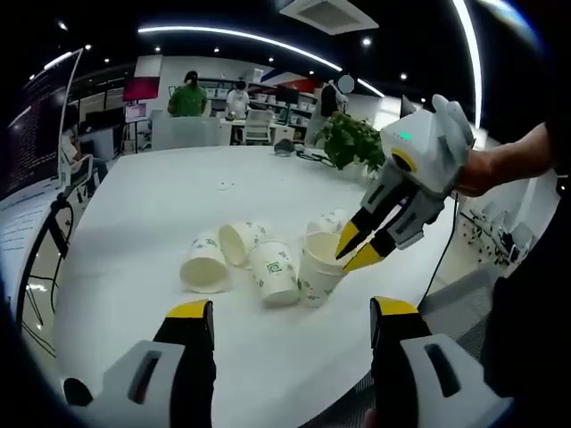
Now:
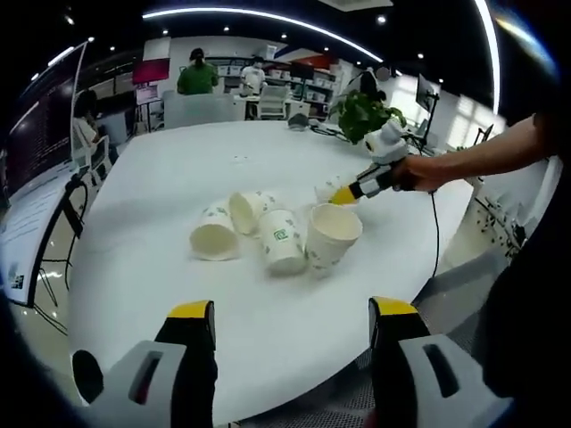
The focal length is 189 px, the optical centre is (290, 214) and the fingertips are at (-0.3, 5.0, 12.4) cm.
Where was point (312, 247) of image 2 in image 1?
[305, 277]
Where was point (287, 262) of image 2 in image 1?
[282, 295]
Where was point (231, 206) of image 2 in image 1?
[221, 238]
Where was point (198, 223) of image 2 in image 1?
[188, 256]
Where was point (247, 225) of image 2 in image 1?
[238, 256]
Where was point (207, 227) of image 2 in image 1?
[197, 260]
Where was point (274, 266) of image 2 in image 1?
[268, 298]
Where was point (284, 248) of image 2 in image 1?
[278, 281]
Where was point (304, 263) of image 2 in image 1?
[298, 294]
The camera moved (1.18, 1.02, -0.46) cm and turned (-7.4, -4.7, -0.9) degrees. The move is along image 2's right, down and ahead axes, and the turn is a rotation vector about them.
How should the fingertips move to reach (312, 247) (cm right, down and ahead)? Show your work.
In image 1: (305, 277)
Lens distortion: small
With the camera's turn undone = (305, 277) rotated by (7.4, 4.7, 0.9) degrees = (319, 252)
Parallax in x = 319 - 312 = 7 px, too small to triangulate
Depth ≈ 25.5 cm
Right of the camera = (x - centre x) · depth / focal length = (312 - 290) · 25.5 / 189 = 3.0 cm
Down from the camera = (y - centre y) · depth / focal length = (247 - 214) · 25.5 / 189 = 4.5 cm
From the fingertips = (right, down, depth) - fingertips = (3.0, 4.5, 25.5) - (-0.3, 5.0, 12.4) = (3.3, -0.5, 13.1) cm
Between the fingers? no
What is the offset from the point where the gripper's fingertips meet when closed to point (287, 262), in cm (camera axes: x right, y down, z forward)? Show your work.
In image 1: (282, 295)
Lens distortion: too large to triangulate
Depth ≈ 25.8 cm
Right of the camera ≈ -0.4 cm
Down from the camera ≈ 6.8 cm
From the fingertips = (right, down, depth) - fingertips = (-0.4, 6.8, 25.8) - (-0.3, 5.0, 12.4) = (-0.1, 1.8, 13.4) cm
Between the fingers? no
